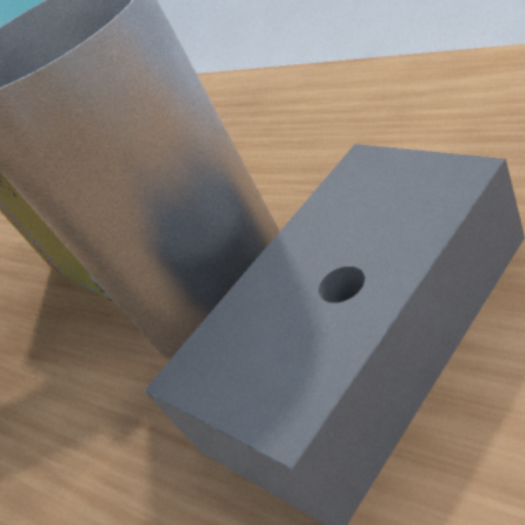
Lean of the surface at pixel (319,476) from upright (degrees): 0
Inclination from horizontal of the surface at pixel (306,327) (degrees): 0
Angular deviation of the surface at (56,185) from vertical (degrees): 1
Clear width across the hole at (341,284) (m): 0.02
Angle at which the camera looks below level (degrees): 37
